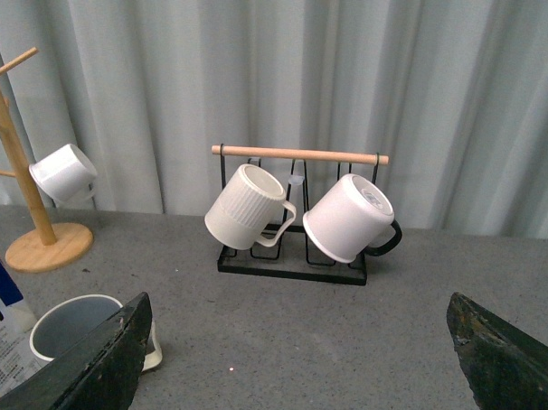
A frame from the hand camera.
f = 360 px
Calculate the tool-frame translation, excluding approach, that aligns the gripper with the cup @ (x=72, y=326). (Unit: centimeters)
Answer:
20.7 to the left and 21.2 down
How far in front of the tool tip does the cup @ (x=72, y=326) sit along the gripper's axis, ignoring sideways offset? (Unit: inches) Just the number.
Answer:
7.5
